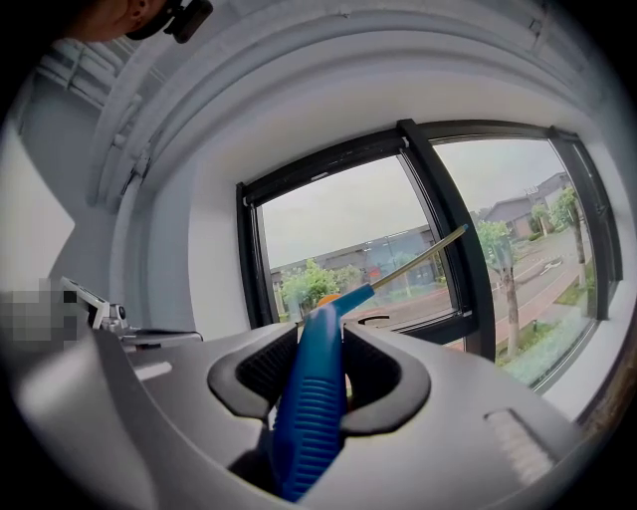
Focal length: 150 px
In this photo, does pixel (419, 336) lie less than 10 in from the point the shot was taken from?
No.
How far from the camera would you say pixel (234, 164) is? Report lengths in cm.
Approx. 60 cm.
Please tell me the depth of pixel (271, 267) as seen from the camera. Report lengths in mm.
Approx. 765 mm.
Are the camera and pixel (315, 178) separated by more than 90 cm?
No.
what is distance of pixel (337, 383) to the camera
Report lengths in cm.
Approx. 6 cm.
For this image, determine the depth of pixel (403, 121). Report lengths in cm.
Approx. 51 cm.
